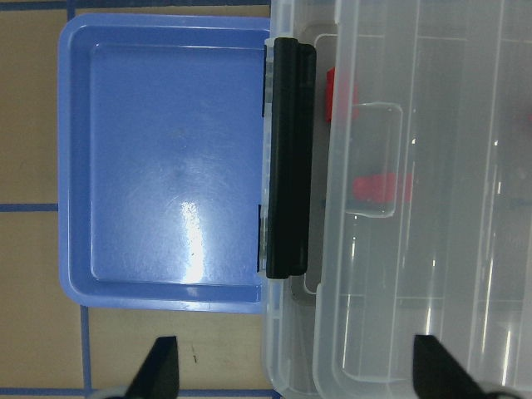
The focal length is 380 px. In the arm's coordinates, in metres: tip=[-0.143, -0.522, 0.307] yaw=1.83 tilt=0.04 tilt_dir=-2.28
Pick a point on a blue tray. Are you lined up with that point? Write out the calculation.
Blue tray: at (161, 91)
Spot straight below the gripper: (288, 264)
Offset right in the image: about -0.142 m
Offset up in the image: about 0.166 m
Image right, in the arm's axes = (cos(yaw), sin(yaw)) = (cos(1.83), sin(1.83)) = (-0.256, 0.967)
Image up, in the arm's axes = (-sin(yaw), cos(yaw)) = (-0.967, -0.256)
Move = offset right * image right + offset up * image up = -0.142 * (-0.256, 0.967) + 0.166 * (-0.967, -0.256) = (-0.124, -0.180) m
Goal = tip + move = (-0.143, -0.522) + (-0.124, -0.180) = (-0.267, -0.702) m
Length of the move = sqrt((-0.124)^2 + (-0.180)^2) = 0.219 m
Lined up (within 0.02 m)? 0.219 >= 0.02, so no
